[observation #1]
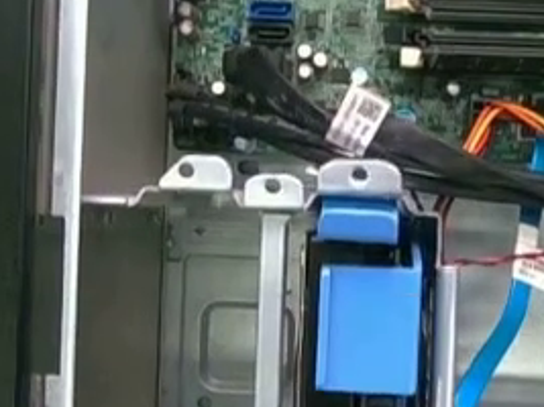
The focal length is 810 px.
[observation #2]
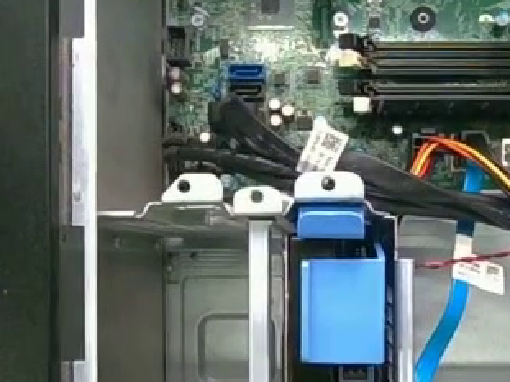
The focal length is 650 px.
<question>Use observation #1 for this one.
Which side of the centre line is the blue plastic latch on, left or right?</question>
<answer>right</answer>
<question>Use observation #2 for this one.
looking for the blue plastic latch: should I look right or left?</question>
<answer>right</answer>
